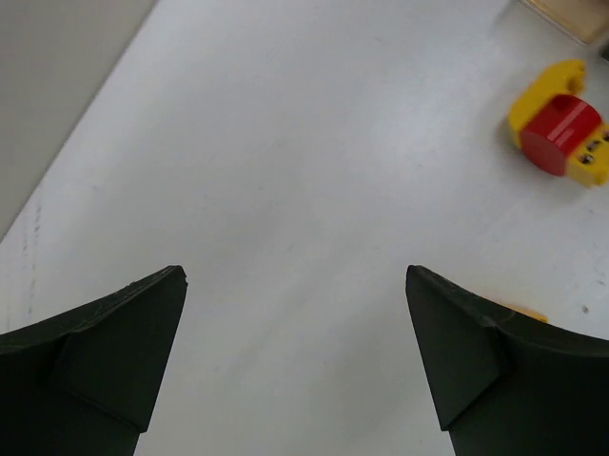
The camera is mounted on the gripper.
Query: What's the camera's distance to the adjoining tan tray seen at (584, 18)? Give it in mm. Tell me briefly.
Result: 286 mm.
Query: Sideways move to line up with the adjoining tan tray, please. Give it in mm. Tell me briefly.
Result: About 222 mm to the right.
